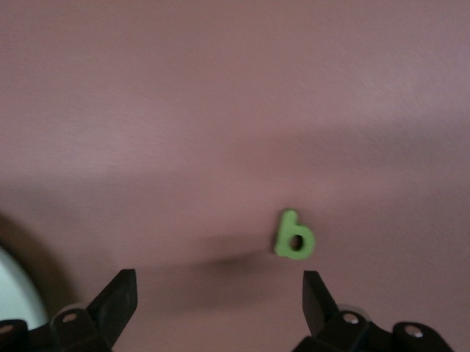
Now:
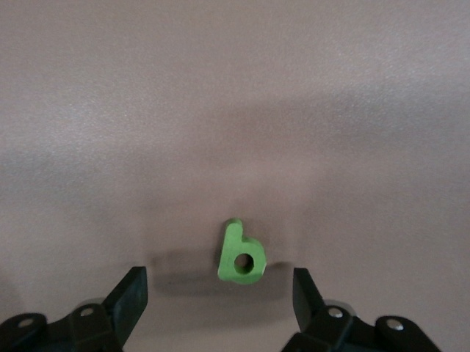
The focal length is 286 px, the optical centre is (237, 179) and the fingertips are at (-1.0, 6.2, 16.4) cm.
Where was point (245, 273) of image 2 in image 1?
[298, 250]
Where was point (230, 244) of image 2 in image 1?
[286, 227]
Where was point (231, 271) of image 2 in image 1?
[286, 248]
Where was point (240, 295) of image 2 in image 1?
[292, 269]
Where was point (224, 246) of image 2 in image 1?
[280, 228]
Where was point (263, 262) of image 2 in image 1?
[313, 243]
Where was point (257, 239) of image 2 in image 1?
[307, 225]
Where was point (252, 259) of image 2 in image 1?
[304, 240]
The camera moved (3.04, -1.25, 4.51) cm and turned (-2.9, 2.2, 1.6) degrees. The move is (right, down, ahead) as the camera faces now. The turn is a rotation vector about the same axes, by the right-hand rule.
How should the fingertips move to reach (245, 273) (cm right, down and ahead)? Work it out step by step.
Match in image 1: (298, 250)
Lens distortion: small
Without the rotation = (298, 250) rotated by (2.9, -2.2, -1.6) degrees = (288, 233)
Parallax in x = 288 − 245 = 43 px
Pixels from centre = 288 − 237 = 51 px
Depth = (focal length × move right − pixels from centre × move ahead) ÷ parallax = (286 × 3.04 − 51 × 4.51) ÷ 43 = (869.44 − 230.01) ÷ 43 = 639.43 ÷ 43 = 14.9 cm
Right of the camera = (x − centre x) × depth ÷ focal length = (245 − 237) × 14.9 ÷ 286 = 0.4 cm
Down from the camera = (y − centre y) × depth ÷ focal length = (273 − 179) × 14.9 ÷ 286 = 4.9 cm
From the fingertips = (right, down, depth) − fingertips = (0.4, 4.9, 14.9) − (-1.0, 6.2, 16.4) = (1.4, -1.3, -1.5) cm
If I closed now, would that point be between the fingertips? maybe
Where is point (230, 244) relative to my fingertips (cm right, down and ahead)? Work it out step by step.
Match in image 1: (286, 227)
Lens distortion: small
Without the rotation = (286, 227) rotated by (2.9, -2.2, -1.6) degrees = (276, 211)
Parallax in x = 276 − 230 = 46 px
Pixels from centre = 276 − 237 = 39 px
Depth = (focal length × move right − pixels from centre × move ahead) ÷ parallax = (286 × 3.04 − 39 × 4.51) ÷ 46 = (869.44 − 175.89) ÷ 46 = 693.55 ÷ 46 = 15.1 cm
Right of the camera = (x − centre x) × depth ÷ focal length = (230 − 237) × 15.1 ÷ 286 = -0.4 cm
Down from the camera = (y − centre y) × depth ÷ focal length = (244 − 179) × 15.1 ÷ 286 = 3.4 cm
From the fingertips = (right, down, depth) − fingertips = (-0.4, 3.4, 15.1) − (-1.0, 6.2, 16.4) = (0.6, -2.8, -1.3) cm
If I closed now, would that point be between the fingertips? no
